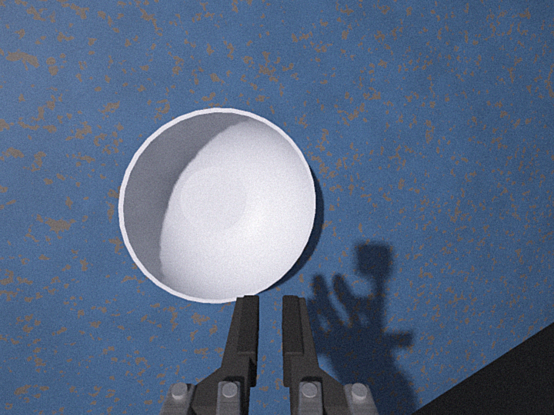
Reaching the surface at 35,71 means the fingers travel 178 mm to the left, 85 mm up and 166 mm forward.
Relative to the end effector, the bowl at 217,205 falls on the left.
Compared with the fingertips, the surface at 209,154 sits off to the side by 56 mm to the left.
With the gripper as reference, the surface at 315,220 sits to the right.
